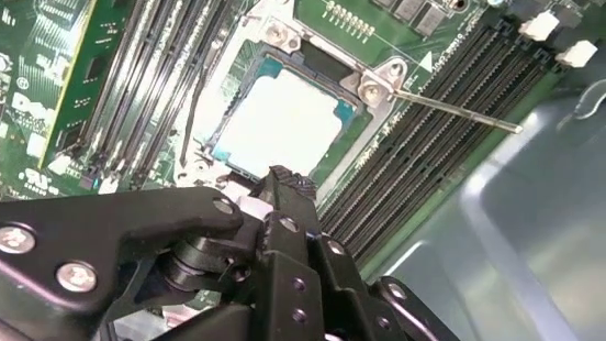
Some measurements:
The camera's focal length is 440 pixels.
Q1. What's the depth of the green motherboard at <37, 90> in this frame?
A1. 19.5 cm or so.

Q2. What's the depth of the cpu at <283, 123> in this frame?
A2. 19.1 cm or so.

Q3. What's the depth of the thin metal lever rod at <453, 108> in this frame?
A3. 18.9 cm or so.

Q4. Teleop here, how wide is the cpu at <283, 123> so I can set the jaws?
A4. Just about 4.4 cm.

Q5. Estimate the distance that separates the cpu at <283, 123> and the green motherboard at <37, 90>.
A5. They're about 11.2 cm apart.

